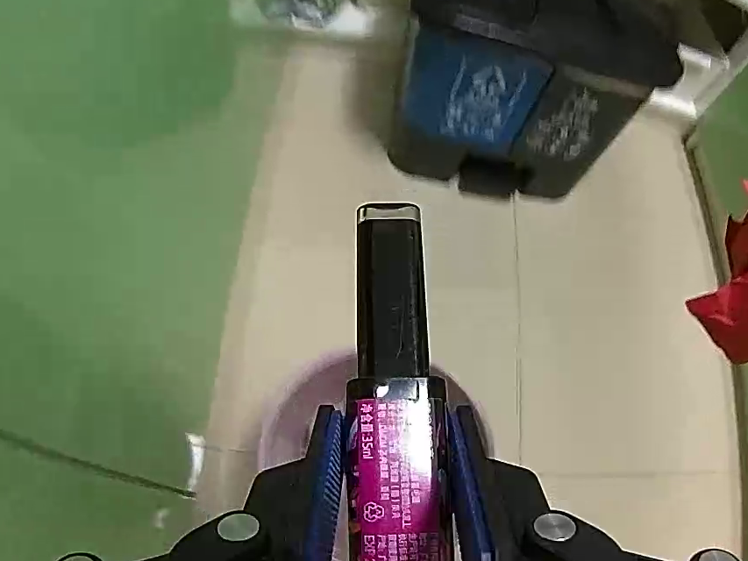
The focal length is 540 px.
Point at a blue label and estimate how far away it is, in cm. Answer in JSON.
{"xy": [521, 68], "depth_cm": 67.1}
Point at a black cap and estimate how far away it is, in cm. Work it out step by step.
Location: (392, 299)
Edge pixels: (357, 291), (424, 289)
Apparent size = sqrt((424 - 357)^2 + (291 - 289)^2) = 67 px
Real size: about 1.5 cm
Distance from the camera = focal length * real size / apparent size = 540 * 1.5 / 67 = 12.1 cm
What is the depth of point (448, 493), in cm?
10.1
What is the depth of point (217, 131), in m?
0.533
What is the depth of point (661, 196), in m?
1.038
